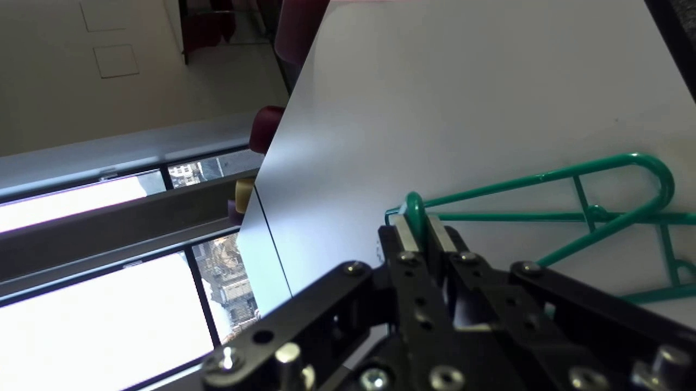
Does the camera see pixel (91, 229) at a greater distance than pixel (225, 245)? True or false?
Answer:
False.
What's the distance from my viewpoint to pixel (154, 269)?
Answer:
3.28 meters.
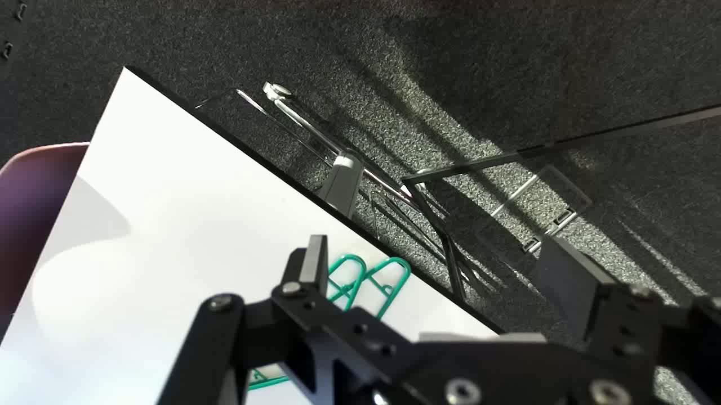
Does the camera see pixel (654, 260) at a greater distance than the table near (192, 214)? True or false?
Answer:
True.
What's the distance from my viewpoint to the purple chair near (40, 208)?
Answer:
0.64 meters.
